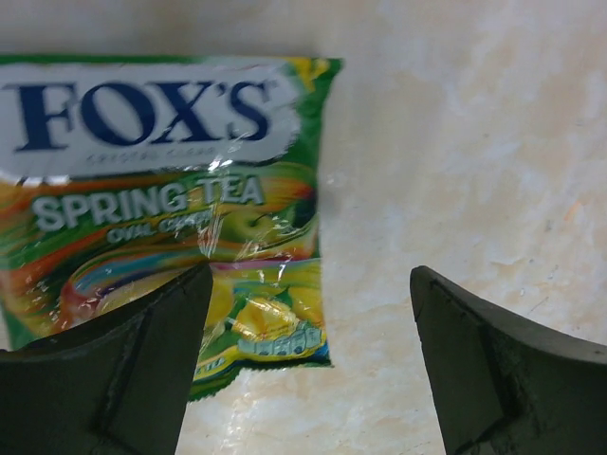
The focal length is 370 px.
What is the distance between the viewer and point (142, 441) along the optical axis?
0.298ft

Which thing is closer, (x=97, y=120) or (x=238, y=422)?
(x=97, y=120)

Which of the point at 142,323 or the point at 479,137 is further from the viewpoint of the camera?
the point at 479,137

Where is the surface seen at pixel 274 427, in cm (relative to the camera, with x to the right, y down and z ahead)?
(-2.0, 11.8, 21.9)

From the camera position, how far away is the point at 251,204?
0.460 feet

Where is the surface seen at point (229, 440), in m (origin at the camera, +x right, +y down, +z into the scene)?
(-0.046, 0.123, 0.212)

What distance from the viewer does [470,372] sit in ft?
0.304

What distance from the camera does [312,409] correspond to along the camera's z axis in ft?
0.730

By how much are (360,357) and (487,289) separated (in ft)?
0.299

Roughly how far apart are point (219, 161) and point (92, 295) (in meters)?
0.067

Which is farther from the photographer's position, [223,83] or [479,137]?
[479,137]

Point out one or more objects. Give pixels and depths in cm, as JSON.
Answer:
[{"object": "green packet", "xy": [161, 209], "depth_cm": 13.0}]

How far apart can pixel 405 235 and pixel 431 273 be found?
0.065 metres

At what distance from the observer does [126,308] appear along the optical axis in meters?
0.100

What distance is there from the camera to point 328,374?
217 mm

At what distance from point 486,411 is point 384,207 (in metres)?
0.116

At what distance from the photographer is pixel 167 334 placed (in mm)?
105

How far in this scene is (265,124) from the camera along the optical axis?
5.15 inches
